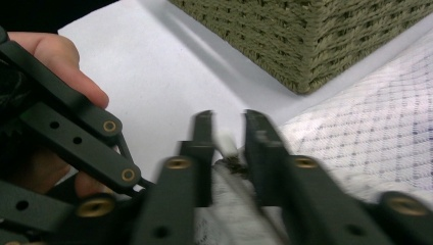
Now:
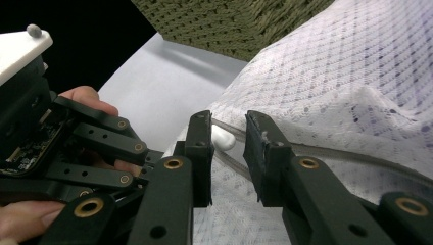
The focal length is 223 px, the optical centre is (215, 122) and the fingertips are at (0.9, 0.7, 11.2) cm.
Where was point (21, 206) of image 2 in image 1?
out of view
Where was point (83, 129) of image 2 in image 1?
[41, 116]
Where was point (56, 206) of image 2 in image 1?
out of view
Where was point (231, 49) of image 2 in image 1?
[257, 53]
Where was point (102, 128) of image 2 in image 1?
[76, 123]
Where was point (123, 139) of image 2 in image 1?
[106, 154]
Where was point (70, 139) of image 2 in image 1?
[12, 125]
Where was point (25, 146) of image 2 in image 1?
out of view
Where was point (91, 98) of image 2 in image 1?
[69, 63]
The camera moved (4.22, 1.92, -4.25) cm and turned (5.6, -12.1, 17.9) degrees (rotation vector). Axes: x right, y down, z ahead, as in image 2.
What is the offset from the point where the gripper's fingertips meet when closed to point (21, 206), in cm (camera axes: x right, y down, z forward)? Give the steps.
In image 1: out of view, so can't triangulate
Depth ≈ 12.6 cm
Right of the camera = (x − centre x) × depth / focal length = (21 − 215) × 12.6 / 223 = -11.0 cm
Down from the camera = (y − centre y) × depth / focal length = (206 − 122) × 12.6 / 223 = 4.7 cm
Offset = (right, down, depth) − fingertips = (-11.0, 4.7, 12.6) − (0.9, 0.7, 11.2) = (-11.9, 4.0, 1.4) cm
Between the fingers? no
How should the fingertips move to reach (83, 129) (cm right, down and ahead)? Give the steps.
In image 1: (41, 116)
Lens distortion: small
Corrected for the turn = (41, 116) rotated by (-5.6, 12.1, -17.9) degrees = (113, 178)
Shift in y = 178 − 129 = 49 px
Pixels from centre = 178 − 122 = 56 px
Depth = (focal length × move down − pixels from centre × move ahead) / shift = (223 × 1.92 − 56 × (-4.25)) / 49 = (428.16 − (-238)) / 49 = 666.16 / 49 = 13.6 cm
Right of the camera ≈ -8.2 cm
Down from the camera ≈ 0.4 cm
Offset = (right, down, depth) − fingertips = (-8.2, 0.4, 13.6) − (0.9, 0.7, 11.2) = (-9.1, -0.3, 2.4) cm
Between the fingers? no
